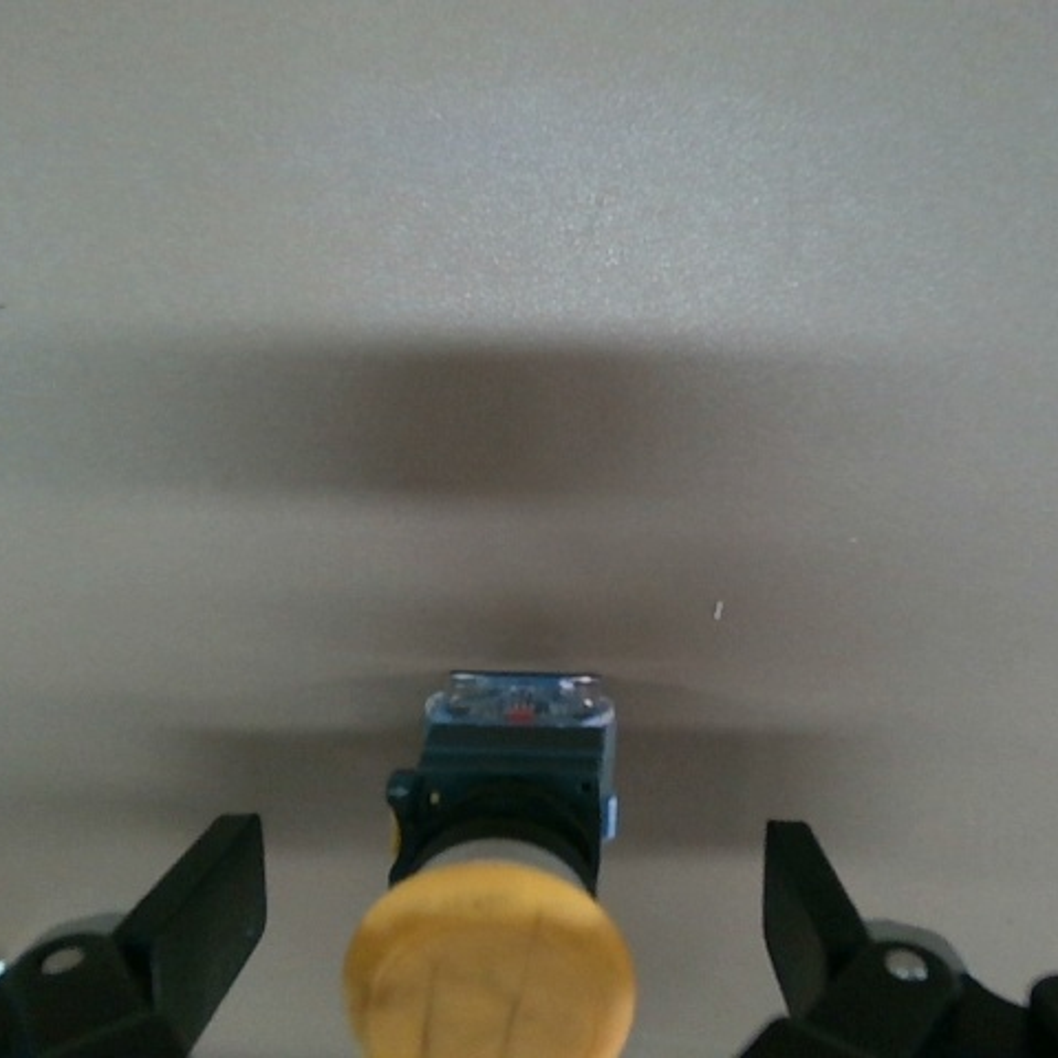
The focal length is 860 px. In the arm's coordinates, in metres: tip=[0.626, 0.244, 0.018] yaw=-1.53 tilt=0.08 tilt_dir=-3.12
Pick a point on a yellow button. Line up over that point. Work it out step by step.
Yellow button: pixel (481, 959)
Going straight down, the gripper lands at: (527, 788)
Gap right in the image: about -0.001 m
Gap up in the image: about 0.018 m, ignoring height (the point only appears below the landing spot because of the viewpoint)
Image right, in the arm's axes = (cos(yaw), sin(yaw)) = (cos(-1.53), sin(-1.53)) = (0.041, -0.999)
Image up, in the arm's axes = (-sin(yaw), cos(yaw)) = (0.999, 0.041)
Move = gap right * image right + gap up * image up = -0.001 * (0.041, -0.999) + 0.018 * (0.999, 0.041) = (0.018, 0.002) m
New position = tip + move = (0.626, 0.244) + (0.018, 0.002) = (0.644, 0.246) m
Distance to move = sqrt(0.018^2 + 0.002^2) = 0.018 m
Lined up already (within 0.02 m)? 0.018 < 0.02, so yes
